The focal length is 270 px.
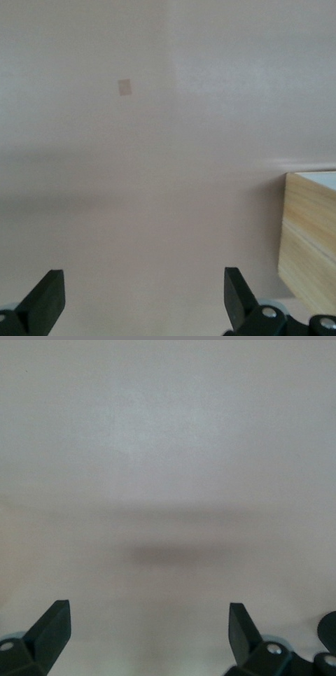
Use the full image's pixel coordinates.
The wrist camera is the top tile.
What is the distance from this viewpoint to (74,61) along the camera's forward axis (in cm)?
52.2

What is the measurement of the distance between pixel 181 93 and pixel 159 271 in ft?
1.323

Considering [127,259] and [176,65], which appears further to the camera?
[127,259]

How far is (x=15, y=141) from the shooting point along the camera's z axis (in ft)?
1.781

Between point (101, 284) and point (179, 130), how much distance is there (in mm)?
397

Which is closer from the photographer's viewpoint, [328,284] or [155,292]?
[328,284]

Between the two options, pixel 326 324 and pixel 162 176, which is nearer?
pixel 326 324

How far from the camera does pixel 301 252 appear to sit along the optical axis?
1.803ft

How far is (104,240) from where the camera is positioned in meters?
0.604

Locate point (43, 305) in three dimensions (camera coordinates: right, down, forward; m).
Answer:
(-0.058, 0.064, 0.124)

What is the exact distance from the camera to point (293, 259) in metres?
0.577

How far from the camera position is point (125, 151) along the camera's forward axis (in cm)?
56.9

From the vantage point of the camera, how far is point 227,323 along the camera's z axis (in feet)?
2.246

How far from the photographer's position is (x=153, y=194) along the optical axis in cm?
59.4

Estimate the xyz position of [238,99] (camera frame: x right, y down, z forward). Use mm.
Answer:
(146, -142, 568)

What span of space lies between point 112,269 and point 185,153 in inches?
12.41

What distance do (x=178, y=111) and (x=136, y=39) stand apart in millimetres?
159
